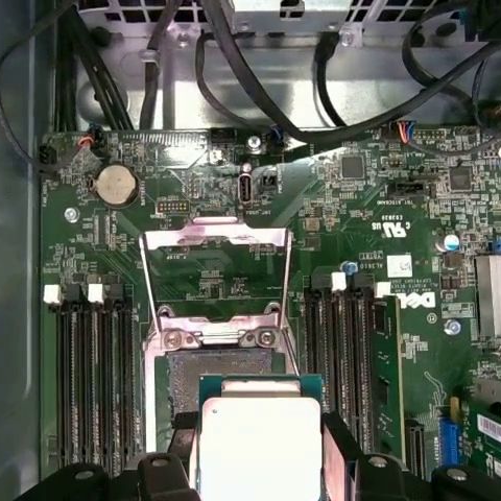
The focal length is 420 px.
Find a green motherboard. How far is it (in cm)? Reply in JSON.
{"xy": [371, 273], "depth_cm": 21.5}
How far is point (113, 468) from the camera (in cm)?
20.3
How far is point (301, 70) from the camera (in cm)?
23.4
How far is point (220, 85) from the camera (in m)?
0.233
